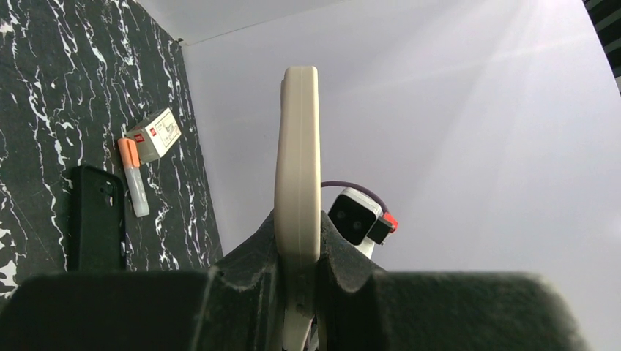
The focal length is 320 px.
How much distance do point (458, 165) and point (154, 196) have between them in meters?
0.651

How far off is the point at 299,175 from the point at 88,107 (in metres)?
0.441

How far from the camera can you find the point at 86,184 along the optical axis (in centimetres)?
37.6

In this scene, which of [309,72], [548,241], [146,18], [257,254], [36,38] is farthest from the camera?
[548,241]

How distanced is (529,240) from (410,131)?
0.364 meters

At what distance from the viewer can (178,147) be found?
65.1cm

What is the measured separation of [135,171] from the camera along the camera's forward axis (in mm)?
460

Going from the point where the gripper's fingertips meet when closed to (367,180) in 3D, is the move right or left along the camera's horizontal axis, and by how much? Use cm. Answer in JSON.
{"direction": "right", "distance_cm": 15.3}

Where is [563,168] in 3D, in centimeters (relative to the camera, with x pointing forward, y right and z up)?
(71.4, 59.1, 2.3)

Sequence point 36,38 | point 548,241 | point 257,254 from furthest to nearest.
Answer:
point 548,241, point 36,38, point 257,254

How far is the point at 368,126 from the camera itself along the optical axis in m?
0.774

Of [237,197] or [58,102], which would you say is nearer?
[58,102]

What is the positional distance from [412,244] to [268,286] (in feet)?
2.397

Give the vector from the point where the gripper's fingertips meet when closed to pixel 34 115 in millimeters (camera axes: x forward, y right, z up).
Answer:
(181, -284, 84)

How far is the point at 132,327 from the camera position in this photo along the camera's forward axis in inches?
1.21

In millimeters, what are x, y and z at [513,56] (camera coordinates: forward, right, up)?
(747, 499, 292)

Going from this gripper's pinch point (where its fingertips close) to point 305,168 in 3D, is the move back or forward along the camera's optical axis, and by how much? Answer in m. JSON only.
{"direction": "back", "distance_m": 0.058}

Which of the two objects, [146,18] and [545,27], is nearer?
[146,18]

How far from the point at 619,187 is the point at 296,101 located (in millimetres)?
923

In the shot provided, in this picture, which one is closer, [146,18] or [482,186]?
[146,18]

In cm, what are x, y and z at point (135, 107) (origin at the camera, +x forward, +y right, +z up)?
(52.9, -28.4, 12.0)

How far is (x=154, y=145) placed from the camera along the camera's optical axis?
496 mm

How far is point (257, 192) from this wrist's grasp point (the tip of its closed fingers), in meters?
0.651

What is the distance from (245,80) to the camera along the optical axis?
0.815 metres

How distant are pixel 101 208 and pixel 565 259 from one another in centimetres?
90.6

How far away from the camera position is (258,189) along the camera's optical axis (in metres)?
0.790

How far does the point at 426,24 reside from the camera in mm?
778
